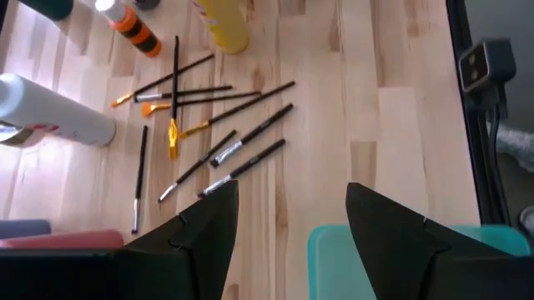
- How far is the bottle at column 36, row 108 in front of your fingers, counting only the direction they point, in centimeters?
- 18.5 cm
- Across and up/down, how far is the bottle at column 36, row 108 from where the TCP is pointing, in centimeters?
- left: 25.8 cm; up: 0.2 cm
